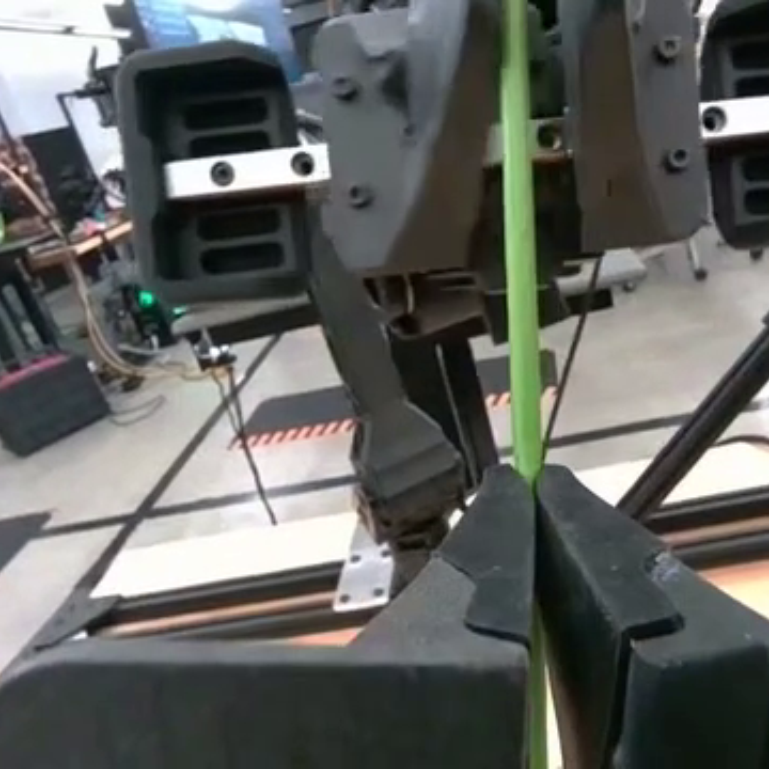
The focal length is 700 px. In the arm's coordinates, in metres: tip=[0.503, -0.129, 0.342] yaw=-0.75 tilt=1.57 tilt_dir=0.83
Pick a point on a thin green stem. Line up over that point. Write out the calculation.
Thin green stem: at (522, 257)
Where the gripper would land: (528, 512)
Error right in the image ≈ 0.007 m
Error up in the image ≈ 0.019 m
Image right, in the arm's axes = (cos(yaw), sin(yaw)) = (cos(-0.75), sin(-0.75)) = (0.732, -0.682)
Image up, in the arm's axes = (-sin(yaw), cos(yaw)) = (0.682, 0.732)
Move = error right × image right + error up × image up = 0.007 × (0.732, -0.682) + 0.019 × (0.682, 0.732) = (0.018, 0.009) m
Goal = tip + move = (0.503, -0.129) + (0.018, 0.009) = (0.521, -0.120) m
Distance to move = √(0.018² + 0.009²) = 0.02012 m
Already lined up (within 0.02 m)? 0.02012 ≥ 0.02, so no
